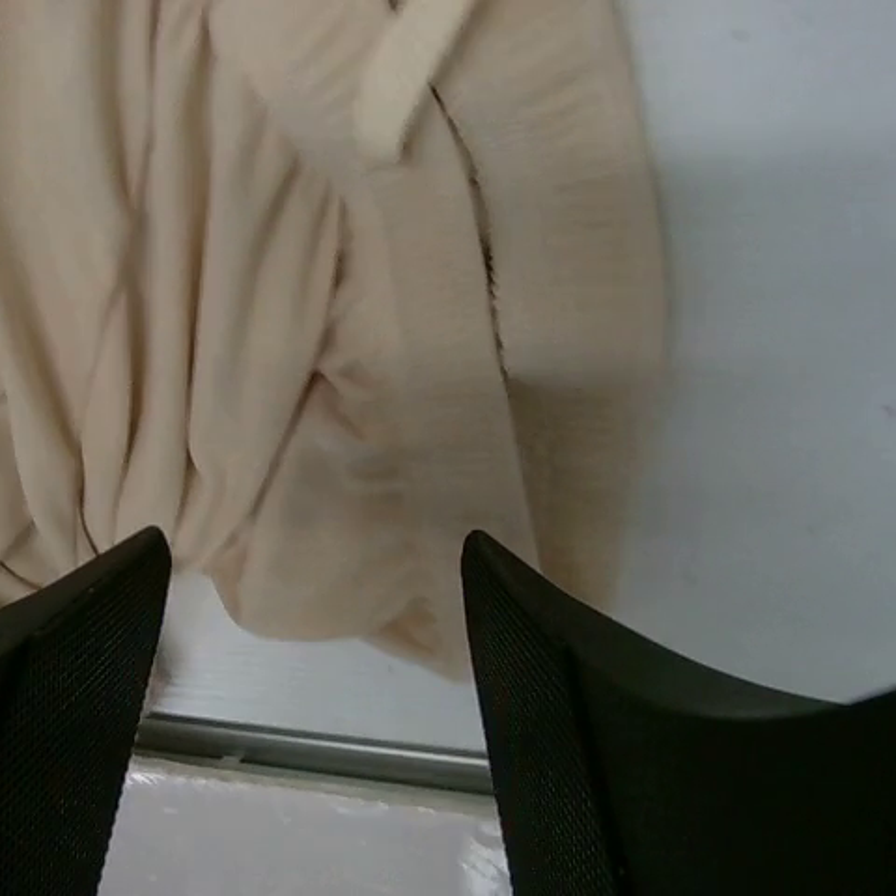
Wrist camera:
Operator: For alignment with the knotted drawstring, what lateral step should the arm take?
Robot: 20 millimeters to the right.
